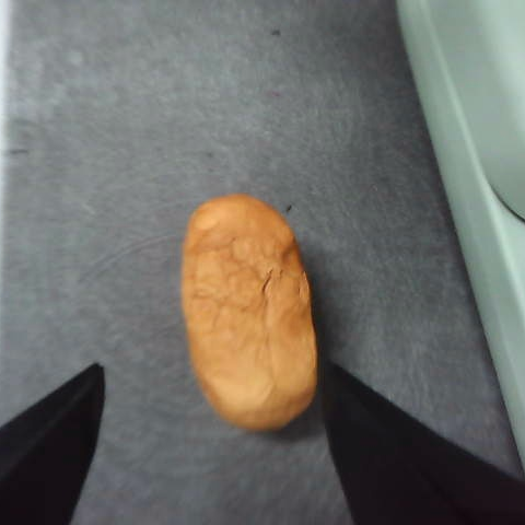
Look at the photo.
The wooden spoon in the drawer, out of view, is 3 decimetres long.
1. narrower than 2.4 centimetres, the potato at (x=245, y=307)? True or false?
false
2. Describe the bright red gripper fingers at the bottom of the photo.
The gripper fingers are black, not red, and look blurry.
3. What's the distance to the potato at (x=245, y=307) from the camera position?
18.2 centimetres
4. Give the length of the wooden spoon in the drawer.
The wooden spoon is 3 decimetres long.
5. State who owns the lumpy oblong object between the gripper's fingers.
Can't tell from the photo.
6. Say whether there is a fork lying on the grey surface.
No, there isn't.
